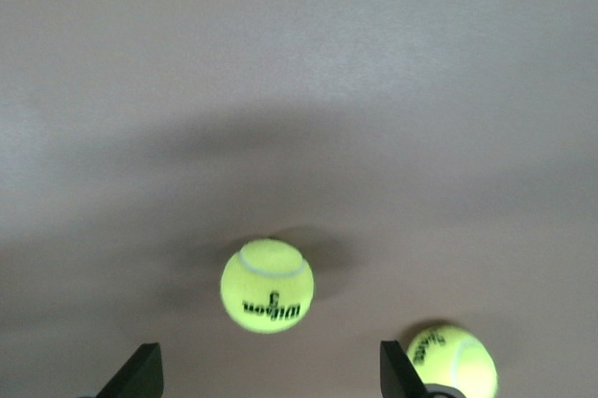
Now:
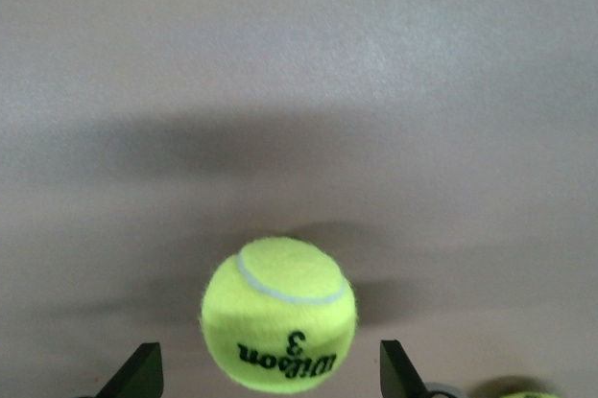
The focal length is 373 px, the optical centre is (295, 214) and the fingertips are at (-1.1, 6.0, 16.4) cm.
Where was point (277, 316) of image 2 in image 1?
[262, 284]
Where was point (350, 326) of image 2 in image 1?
[308, 289]
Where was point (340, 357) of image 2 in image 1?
[303, 307]
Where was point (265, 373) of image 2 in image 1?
[258, 317]
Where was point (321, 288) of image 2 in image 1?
[287, 267]
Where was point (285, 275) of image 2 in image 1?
[266, 262]
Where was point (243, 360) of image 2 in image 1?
[245, 310]
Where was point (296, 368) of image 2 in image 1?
[275, 314]
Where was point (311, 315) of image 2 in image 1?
[282, 283]
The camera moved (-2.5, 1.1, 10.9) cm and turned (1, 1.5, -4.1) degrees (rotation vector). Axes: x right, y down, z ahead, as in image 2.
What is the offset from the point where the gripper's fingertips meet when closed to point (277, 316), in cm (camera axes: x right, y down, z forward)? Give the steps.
Same point in image 1: (262, 284)
Lens distortion: small
With the camera's turn undone = (262, 284) rotated by (-1, -1.5, 4.1) degrees = (247, 288)
Disparity in x = 247 − 277 = -30 px
Pixels from centre = 247 − 295 = -48 px
Depth = (focal length × move right − pixels from centre × move ahead) / disparity = (373 × (-2.5) − (-48) × 10.9) / (-30) = (-932.5 − (-523.2)) / (-30) = -409.3 / (-30) = 13.6 cm
Right of the camera = (x − centre x) × depth / focal length = (277 − 295) × 13.6 / 373 = -0.7 cm
Down from the camera = (y − centre y) × depth / focal length = (316 − 214) × 13.6 / 373 = 3.7 cm
From the fingertips = (right, down, depth) − fingertips = (-0.7, 3.7, 13.6) − (-1.1, 6.0, 16.4) = (0.4, -2.3, -2.8) cm
If I closed now, would that point be between the fingertips? no
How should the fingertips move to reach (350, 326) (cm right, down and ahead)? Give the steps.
Same point in image 1: (308, 289)
Lens distortion: small
With the camera's turn undone = (308, 289) rotated by (-1, -1.5, 4.1) degrees = (293, 296)
Disparity in x = 293 − 350 = -57 px
Pixels from centre = 293 − 295 = -2 px
Depth = (focal length × move right − pixels from centre × move ahead) / disparity = (373 × (-2.5) − (-2) × 10.9) / (-57) = (-932.5 − (-21.8)) / (-57) = -910.7 / (-57) = 16.0 cm
Right of the camera = (x − centre x) × depth / focal length = (350 − 295) × 16.0 / 373 = 2.4 cm
Down from the camera = (y − centre y) × depth / focal length = (326 − 214) × 16.0 / 373 = 4.8 cm
From the fingertips = (right, down, depth) − fingertips = (2.4, 4.8, 16.0) − (-1.1, 6.0, 16.4) = (3.5, -1.2, -0.4) cm
If I closed now, would that point be between the fingertips? maybe
